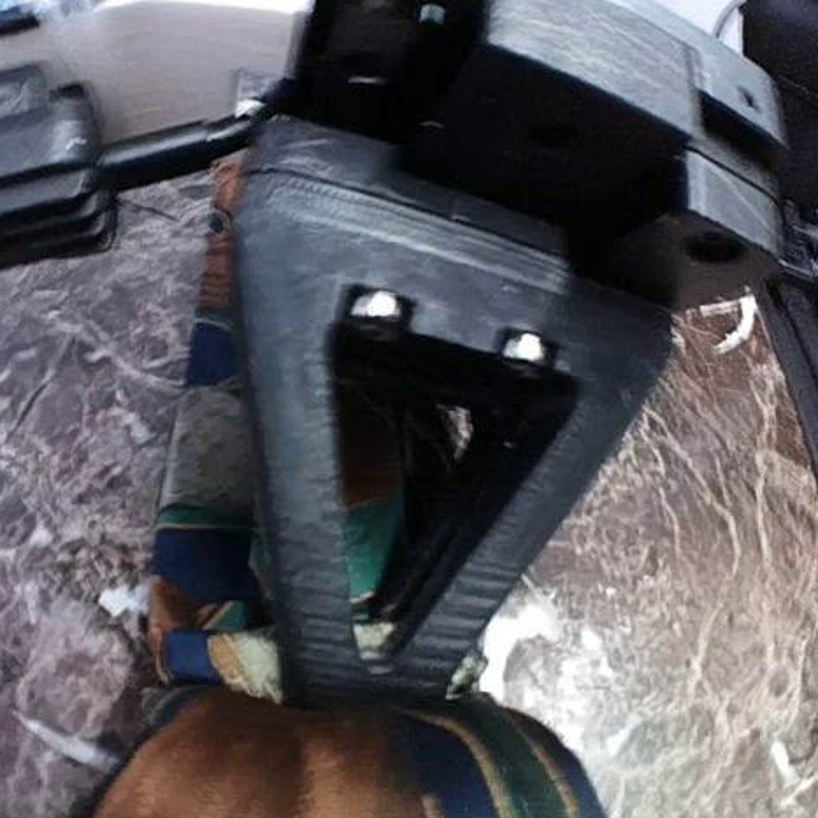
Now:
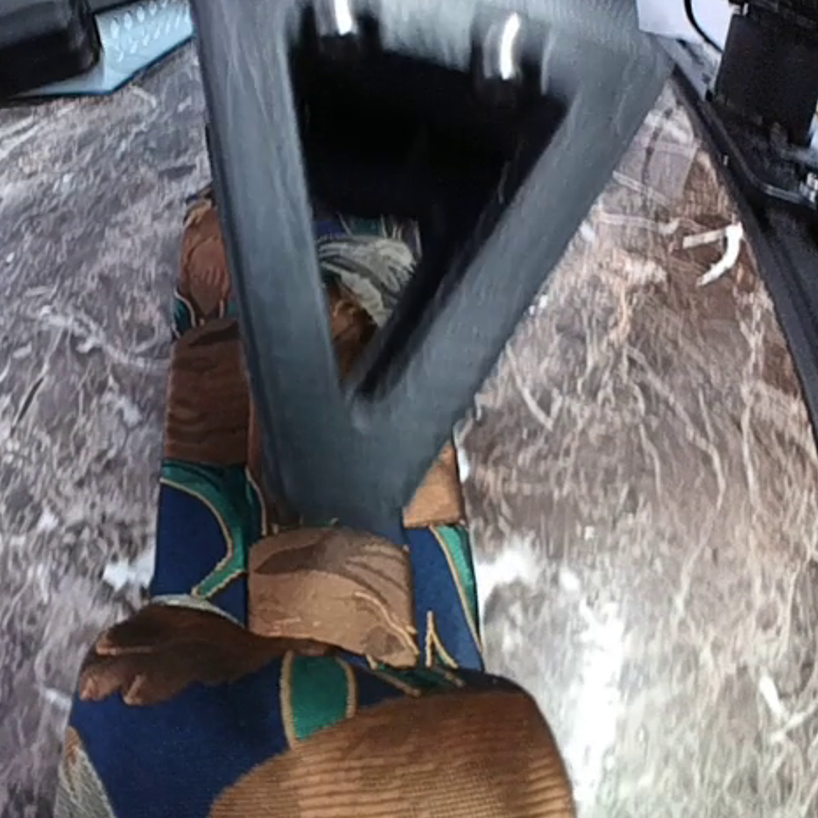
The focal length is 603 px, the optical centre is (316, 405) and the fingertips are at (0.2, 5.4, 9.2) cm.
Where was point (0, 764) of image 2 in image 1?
out of view
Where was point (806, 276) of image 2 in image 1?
[815, 352]
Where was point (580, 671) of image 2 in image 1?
[599, 730]
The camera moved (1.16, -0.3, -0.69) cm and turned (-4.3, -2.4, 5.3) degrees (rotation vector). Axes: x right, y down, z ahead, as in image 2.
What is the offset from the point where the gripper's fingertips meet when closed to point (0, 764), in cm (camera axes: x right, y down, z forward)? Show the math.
Match in image 1: out of view, so can't triangulate
Depth by eye ≈ 9.8 cm
Right of the camera ≈ -6.6 cm
Down from the camera ≈ 7.4 cm
From the fingertips = (right, down, depth) − fingertips = (-6.6, 7.4, 9.8) − (0.2, 5.4, 9.2) = (-6.8, 2.0, 0.6) cm
Between the fingers? no
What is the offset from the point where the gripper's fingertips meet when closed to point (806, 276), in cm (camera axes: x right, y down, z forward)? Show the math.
Match in image 1: (815, 352)
Lens distortion: too large to triangulate
Depth by eye ≈ 18.0 cm
Right of the camera ≈ 19.4 cm
Down from the camera ≈ -5.1 cm
From the fingertips = (right, down, depth) − fingertips = (19.4, -5.1, 18.0) − (0.2, 5.4, 9.2) = (19.2, -10.5, 8.8) cm
Between the fingers? no
